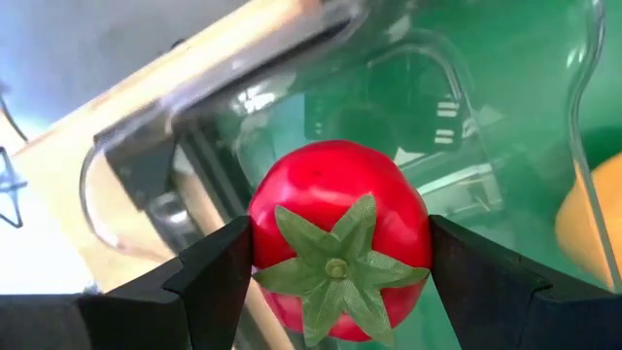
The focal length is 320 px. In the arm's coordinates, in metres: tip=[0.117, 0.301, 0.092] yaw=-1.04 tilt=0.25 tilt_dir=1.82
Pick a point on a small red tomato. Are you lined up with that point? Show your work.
Small red tomato: pixel (337, 233)
Spot straight below the gripper: (342, 233)
Offset right in the picture ≈ 0.003 m
Offset up in the picture ≈ 0.012 m
Picture right, in the arm's axes = (cos(yaw), sin(yaw)) = (cos(-1.04), sin(-1.04)) = (0.506, -0.862)
Picture up, in the arm's axes = (-sin(yaw), cos(yaw)) = (0.862, 0.506)
Move = offset right × picture right + offset up × picture up = 0.003 × (0.506, -0.862) + 0.012 × (0.862, 0.506) = (0.012, 0.003) m
Target = tip + move = (0.117, 0.301) + (0.012, 0.003) = (0.129, 0.304) m
Distance to move = √(0.012² + 0.003²) = 0.012 m
Lined up (within 0.02 m)? 0.012 < 0.02, so yes
